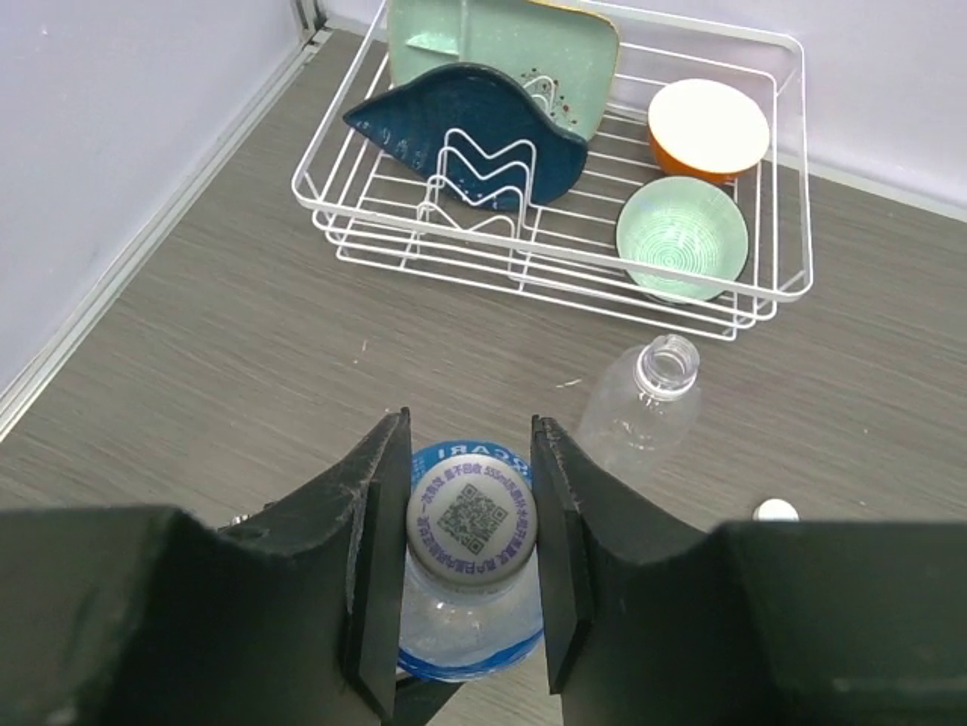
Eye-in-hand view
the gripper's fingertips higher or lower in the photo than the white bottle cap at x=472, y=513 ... higher
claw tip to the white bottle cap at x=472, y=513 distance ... 0.023 meters
